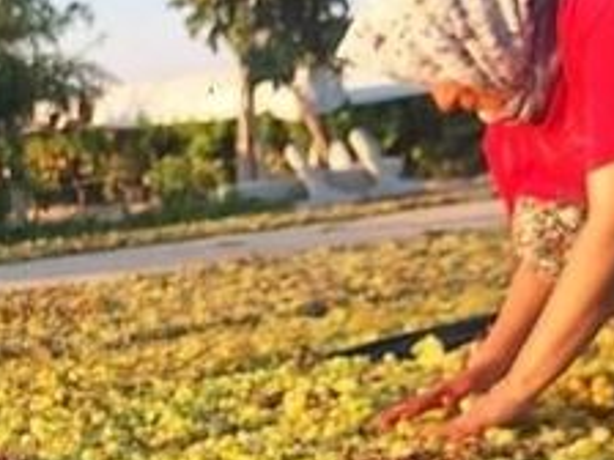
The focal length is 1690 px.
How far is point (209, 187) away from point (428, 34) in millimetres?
24116

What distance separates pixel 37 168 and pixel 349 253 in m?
18.8

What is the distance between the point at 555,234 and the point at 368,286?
238 inches

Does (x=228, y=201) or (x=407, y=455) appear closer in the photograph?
(x=407, y=455)

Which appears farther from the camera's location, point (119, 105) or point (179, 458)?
point (119, 105)

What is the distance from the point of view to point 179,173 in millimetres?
26697

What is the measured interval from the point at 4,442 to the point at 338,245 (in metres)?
9.80

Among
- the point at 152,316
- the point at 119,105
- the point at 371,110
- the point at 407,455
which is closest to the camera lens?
the point at 407,455

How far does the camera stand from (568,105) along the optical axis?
4.08 m

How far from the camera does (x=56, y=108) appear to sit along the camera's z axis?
2494 cm

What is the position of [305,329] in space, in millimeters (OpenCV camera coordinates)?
(-8, 451, 7655)

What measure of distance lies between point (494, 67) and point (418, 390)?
1345 millimetres

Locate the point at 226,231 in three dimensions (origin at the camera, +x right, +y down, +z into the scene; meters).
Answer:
(-0.94, 0.02, 19.61)

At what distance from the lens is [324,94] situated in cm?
3158

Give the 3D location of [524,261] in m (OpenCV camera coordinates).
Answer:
(0.57, 0.08, 4.49)

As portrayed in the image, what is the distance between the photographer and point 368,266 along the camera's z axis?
11881 mm

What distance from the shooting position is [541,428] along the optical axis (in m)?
4.19

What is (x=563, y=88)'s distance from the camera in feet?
13.4

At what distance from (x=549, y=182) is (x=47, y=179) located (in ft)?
89.6

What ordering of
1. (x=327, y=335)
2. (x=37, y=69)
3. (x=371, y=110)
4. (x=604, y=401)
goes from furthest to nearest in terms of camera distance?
(x=371, y=110), (x=37, y=69), (x=327, y=335), (x=604, y=401)

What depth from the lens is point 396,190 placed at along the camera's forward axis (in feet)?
93.5

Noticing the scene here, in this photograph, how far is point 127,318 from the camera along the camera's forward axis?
9.67 metres

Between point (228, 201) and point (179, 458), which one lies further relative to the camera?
point (228, 201)
